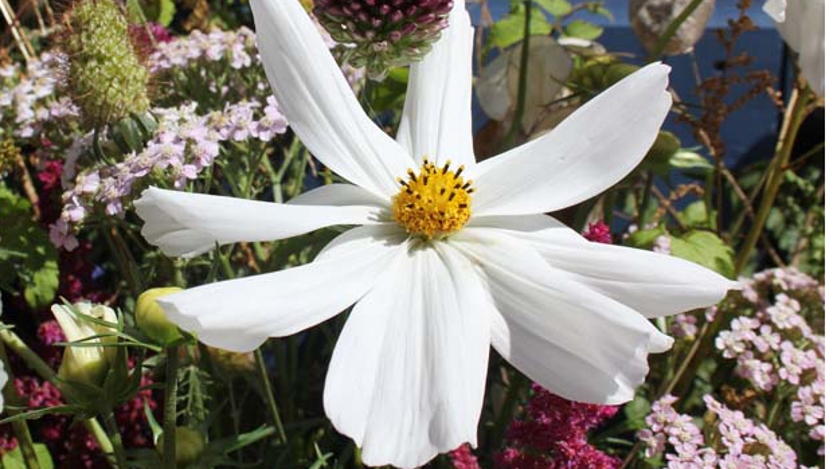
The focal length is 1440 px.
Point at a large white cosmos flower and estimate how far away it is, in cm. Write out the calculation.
Location: (435, 247)
Opposite edges: (145, 191), (718, 300)
Apparent size = √((718 − 145)² + (300 − 191)²) = 583 px
Real size ≈ 7.7 cm
Distance = focal length × real size ÷ apparent size = 1440 × 7.7 ÷ 583 = 19.0 cm
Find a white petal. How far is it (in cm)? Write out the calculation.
Location: (616, 266)
Opposite edges: (478, 221), (718, 301)
Apparent size = √((718 − 478)² + (301 − 221)²) = 253 px
Real size ≈ 3.3 cm
Distance = focal length × real size ÷ apparent size = 1440 × 3.3 ÷ 253 = 18.8 cm
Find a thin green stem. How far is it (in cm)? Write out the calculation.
Location: (754, 233)
Opposite edges: (673, 391), (808, 90)
Apparent size = √((808 − 673)² + (391 − 90)²) = 330 px
Real size ≈ 6.1 cm
Distance = focal length × real size ÷ apparent size = 1440 × 6.1 ÷ 330 = 26.6 cm
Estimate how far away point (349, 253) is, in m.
0.193
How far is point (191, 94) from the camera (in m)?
0.269
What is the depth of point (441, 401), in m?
0.180
